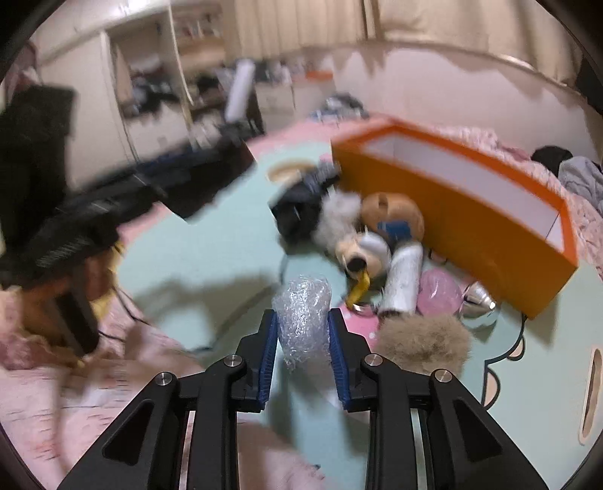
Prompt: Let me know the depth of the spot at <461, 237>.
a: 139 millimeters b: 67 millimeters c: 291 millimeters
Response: a: 139 millimeters

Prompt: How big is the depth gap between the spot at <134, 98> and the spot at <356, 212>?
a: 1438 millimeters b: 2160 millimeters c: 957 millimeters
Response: c: 957 millimeters

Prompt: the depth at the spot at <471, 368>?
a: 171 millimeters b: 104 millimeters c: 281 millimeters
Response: b: 104 millimeters

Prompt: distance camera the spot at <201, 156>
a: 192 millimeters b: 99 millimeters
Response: b: 99 millimeters

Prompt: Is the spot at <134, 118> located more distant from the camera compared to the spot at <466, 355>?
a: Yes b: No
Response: a: Yes

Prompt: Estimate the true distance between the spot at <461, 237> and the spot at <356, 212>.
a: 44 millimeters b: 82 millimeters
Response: b: 82 millimeters

